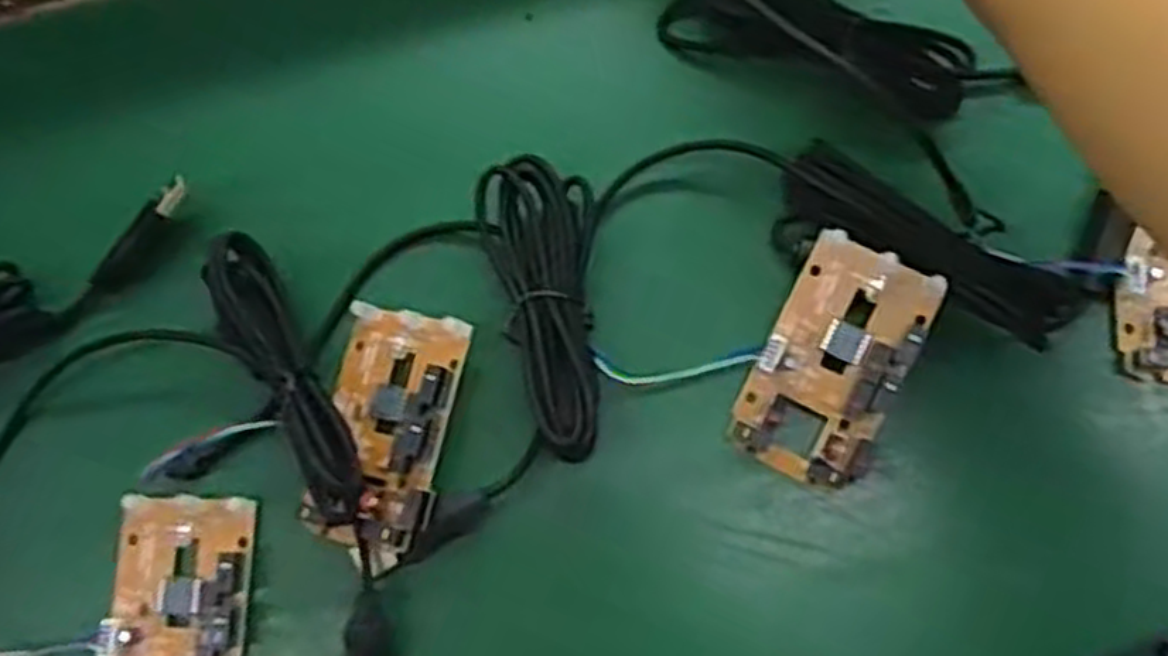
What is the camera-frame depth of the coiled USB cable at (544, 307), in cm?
34.5
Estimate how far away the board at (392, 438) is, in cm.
33.7
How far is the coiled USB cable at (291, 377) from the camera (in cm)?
33.4
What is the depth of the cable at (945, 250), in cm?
34.2
